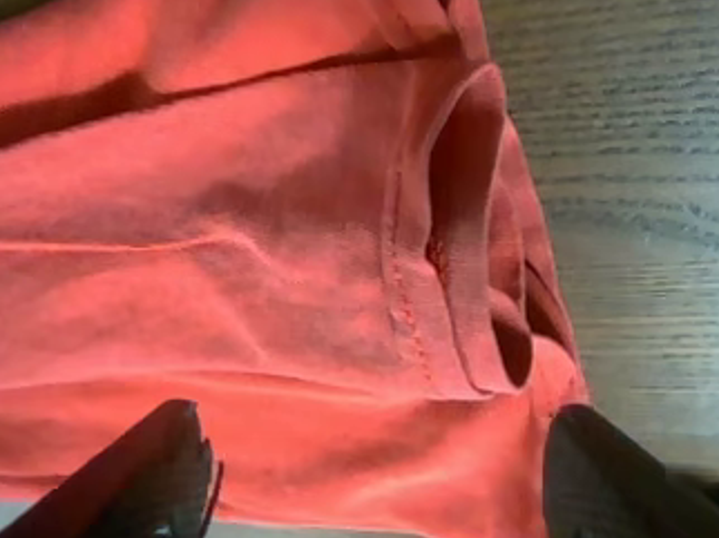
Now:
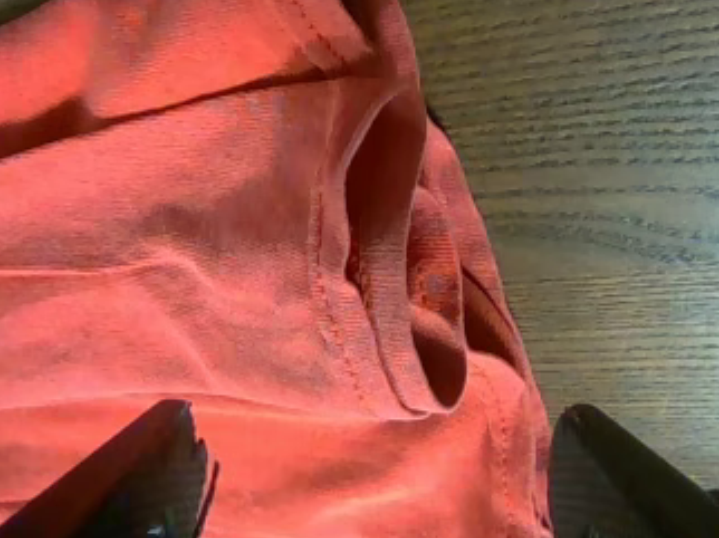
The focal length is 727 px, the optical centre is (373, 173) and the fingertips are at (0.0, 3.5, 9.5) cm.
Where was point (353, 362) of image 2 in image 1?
[425, 342]
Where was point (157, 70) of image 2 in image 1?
[225, 46]
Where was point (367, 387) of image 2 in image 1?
[436, 367]
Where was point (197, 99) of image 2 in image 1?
[264, 76]
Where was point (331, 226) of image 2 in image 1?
[410, 206]
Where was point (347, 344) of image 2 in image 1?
[419, 324]
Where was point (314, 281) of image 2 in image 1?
[389, 260]
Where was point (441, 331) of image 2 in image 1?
[508, 313]
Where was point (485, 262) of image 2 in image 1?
[541, 247]
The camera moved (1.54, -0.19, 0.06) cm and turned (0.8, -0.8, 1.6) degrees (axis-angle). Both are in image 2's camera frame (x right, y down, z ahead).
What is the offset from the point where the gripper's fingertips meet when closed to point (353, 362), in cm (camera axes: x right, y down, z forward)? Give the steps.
In image 1: (425, 342)
Lens distortion: small
With the camera's turn undone = (425, 342) rotated by (-0.8, 0.8, -1.6) degrees = (440, 351)
Disparity in x = 440 - 353 = 87 px
Pixels from centre = 440 - 373 = 67 px
Depth = (focal length * move right - pixels from centre * move ahead) / disparity = (727 * 1.54 - 67 * 0.06) / 87 = (1119.58 - 4.02) / 87 = 1115.56 / 87 = 12.8 cm
Right of the camera = (x - centre x) * depth / focal length = (353 - 373) * 12.8 / 727 = -0.4 cm
Down from the camera = (y - centre y) * depth / focal length = (362 - 173) * 12.8 / 727 = 3.3 cm
Offset = (right, down, depth) - fingertips = (-0.4, 3.3, 12.8) - (0.0, 3.5, 9.5) = (-0.4, -0.2, 3.3) cm
Between the fingers? no
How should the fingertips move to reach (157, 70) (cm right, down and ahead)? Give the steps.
In image 1: (225, 46)
Lens distortion: small
With the camera's turn undone = (225, 46) rotated by (-0.8, 0.8, -1.6) degrees = (233, 61)
Disparity in x = 233 - 157 = 76 px
Pixels from centre = 233 - 373 = -140 px
Depth = (focal length * move right - pixels from centre * move ahead) / disparity = (727 * 1.54 - (-140) * 0.06) / 76 = (1119.58 - (-8.4)) / 76 = 1127.98 / 76 = 14.8 cm
Right of the camera = (x - centre x) * depth / focal length = (157 - 373) * 14.8 / 727 = -4.4 cm
Down from the camera = (y - centre y) * depth / focal length = (70 - 173) * 14.8 / 727 = -2.1 cm
Offset = (right, down, depth) - fingertips = (-4.4, -2.1, 14.8) - (0.0, 3.5, 9.5) = (-4.4, -5.6, 5.3) cm
Between the fingers? no
